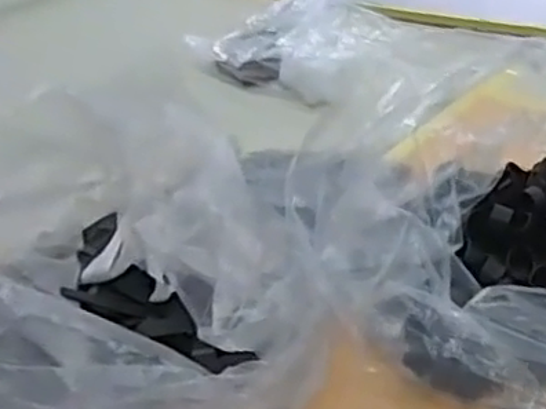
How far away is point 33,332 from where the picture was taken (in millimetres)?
656

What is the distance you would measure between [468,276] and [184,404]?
212mm

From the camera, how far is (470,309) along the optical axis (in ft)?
1.924

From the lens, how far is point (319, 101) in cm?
110.4

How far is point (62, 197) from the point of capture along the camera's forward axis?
2.668ft

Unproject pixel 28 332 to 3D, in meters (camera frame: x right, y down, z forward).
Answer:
(-0.163, 0.089, 0.656)

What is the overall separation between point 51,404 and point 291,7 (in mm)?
754

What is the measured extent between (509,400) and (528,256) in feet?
0.394

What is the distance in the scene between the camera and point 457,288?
60.5cm

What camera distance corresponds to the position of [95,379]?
0.579 metres

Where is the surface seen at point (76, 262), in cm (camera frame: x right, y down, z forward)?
(-15.6, 4.7, 77.0)

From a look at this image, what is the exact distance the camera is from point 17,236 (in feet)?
2.622

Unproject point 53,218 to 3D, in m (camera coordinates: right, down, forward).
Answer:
(-0.185, 0.010, 0.816)

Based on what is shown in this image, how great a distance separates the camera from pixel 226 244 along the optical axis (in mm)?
614

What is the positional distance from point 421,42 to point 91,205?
47.0 cm

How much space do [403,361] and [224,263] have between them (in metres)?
0.162

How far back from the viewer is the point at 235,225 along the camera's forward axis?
24.49 inches
